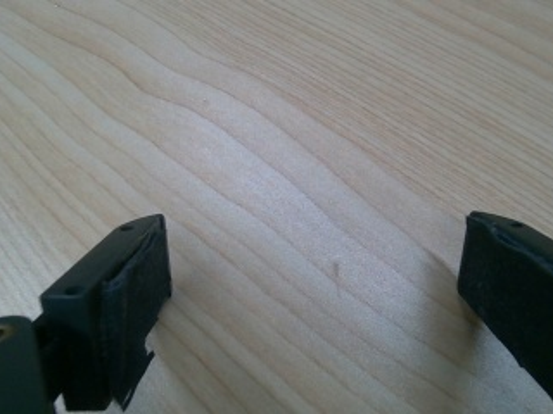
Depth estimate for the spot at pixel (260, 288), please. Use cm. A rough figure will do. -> 10
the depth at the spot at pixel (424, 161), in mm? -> 122
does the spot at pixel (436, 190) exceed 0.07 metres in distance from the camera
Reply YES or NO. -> YES
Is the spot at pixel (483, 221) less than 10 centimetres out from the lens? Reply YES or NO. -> YES
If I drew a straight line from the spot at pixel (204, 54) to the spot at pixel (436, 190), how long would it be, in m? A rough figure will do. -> 0.10
